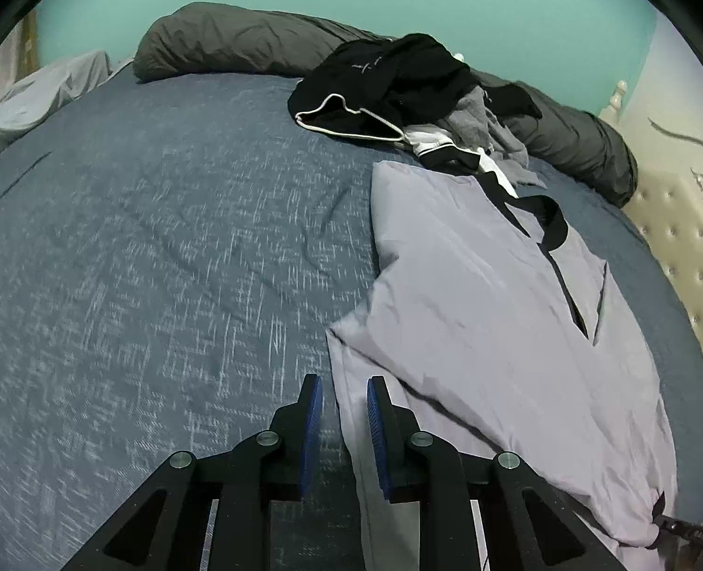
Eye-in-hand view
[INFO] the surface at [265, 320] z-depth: 18.5 centimeters
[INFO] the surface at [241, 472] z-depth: 5.9 centimeters
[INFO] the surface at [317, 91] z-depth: 40.7 centimeters
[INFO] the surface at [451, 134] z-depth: 44.3 centimeters
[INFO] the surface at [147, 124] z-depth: 33.6 centimeters
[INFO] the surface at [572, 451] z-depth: 15.2 centimeters
